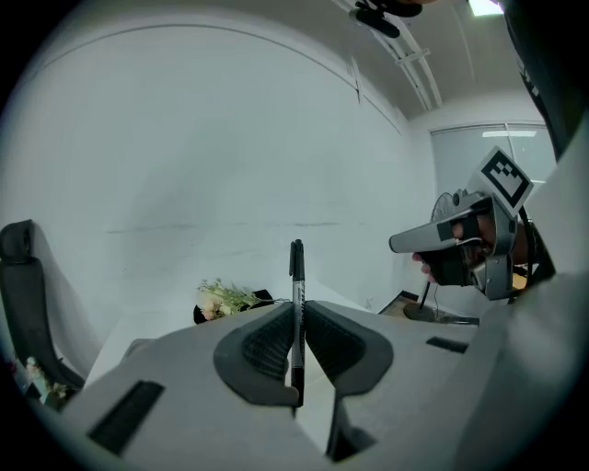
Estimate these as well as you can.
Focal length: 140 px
Input: What distance separates the spot at pixel (340,287) from the camera? I need it in centimeters.
Output: 85.3 centimeters
Input: quick check: the spot at pixel (279,257) or the spot at pixel (345,238) closer to cam?
Output: the spot at pixel (279,257)
Input: Estimate the true distance between the spot at pixel (340,287) and the spot at pixel (413,306). I need it in centimeters.
Output: 162.6 centimeters
Input: How far is the spot at pixel (413,306) from me, looking through this camera? I need it in centimeters.
Output: 145.6 centimeters
Input: Estimate depth: the spot at pixel (373,232). I need it in centimeters.
Output: 98.4 centimeters
Input: Which is the more faraway one, the spot at pixel (281,292) or the spot at pixel (247,118)?
Output: the spot at pixel (281,292)
